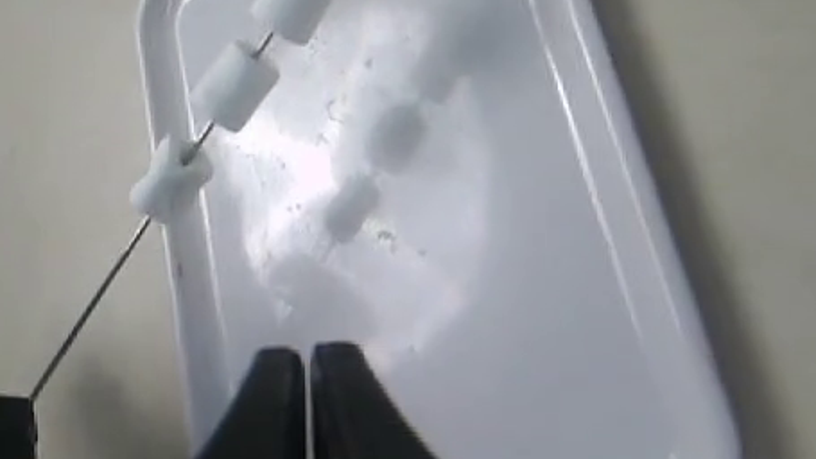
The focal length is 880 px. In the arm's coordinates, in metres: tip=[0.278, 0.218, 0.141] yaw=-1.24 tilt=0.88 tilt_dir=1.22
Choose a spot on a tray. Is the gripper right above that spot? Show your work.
Tray: at (589, 320)
Where the gripper would land: (688, 374)
Offset right in the image ≈ -0.027 m
Offset up in the image ≈ 0.014 m
Image right, in the arm's axes = (cos(yaw), sin(yaw)) = (cos(-1.24), sin(-1.24)) = (0.325, -0.946)
Image up, in the arm's axes = (-sin(yaw), cos(yaw)) = (0.946, 0.325)
Move = offset right * image right + offset up * image up = -0.027 * (0.325, -0.946) + 0.014 * (0.946, 0.325) = (0.004, 0.030) m
New position = tip + move = (0.278, 0.218) + (0.004, 0.030) = (0.282, 0.248) m
Distance to move = sqrt(0.004^2 + 0.030^2) = 0.030 m
Lined up (within 0.02 m)? 0.030 >= 0.02, so no
